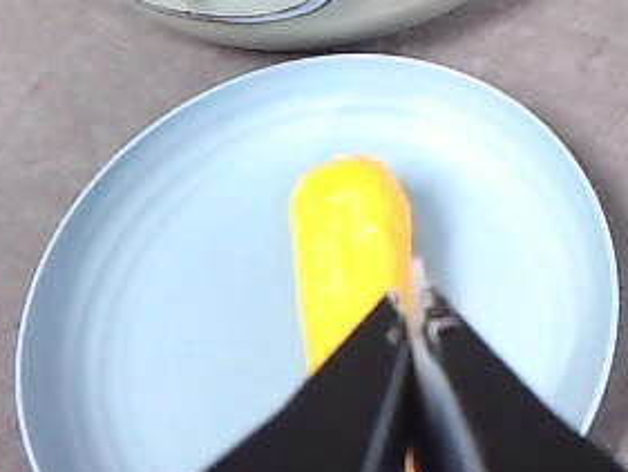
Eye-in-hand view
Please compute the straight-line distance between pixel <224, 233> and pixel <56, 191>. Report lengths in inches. It's about 3.2 in.
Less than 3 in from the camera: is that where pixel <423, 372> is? nope
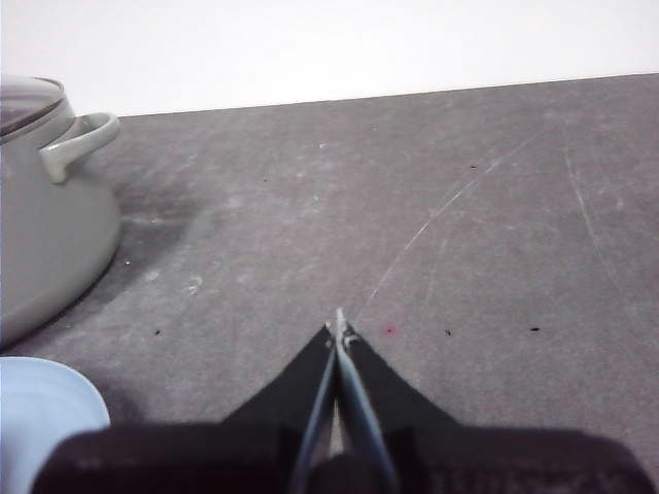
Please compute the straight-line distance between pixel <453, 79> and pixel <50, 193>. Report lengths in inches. It's about 22.5 in.
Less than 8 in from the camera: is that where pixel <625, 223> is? nope
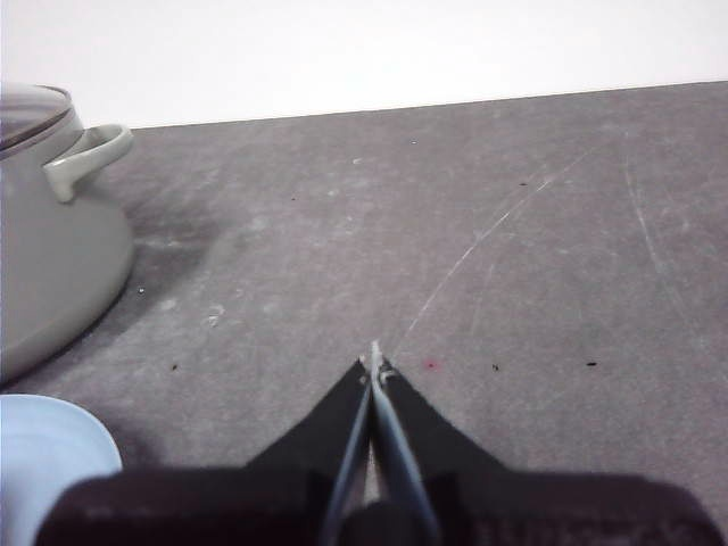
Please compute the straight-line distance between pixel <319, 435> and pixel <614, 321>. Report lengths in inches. It's about 10.7 in.
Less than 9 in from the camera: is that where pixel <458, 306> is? nope
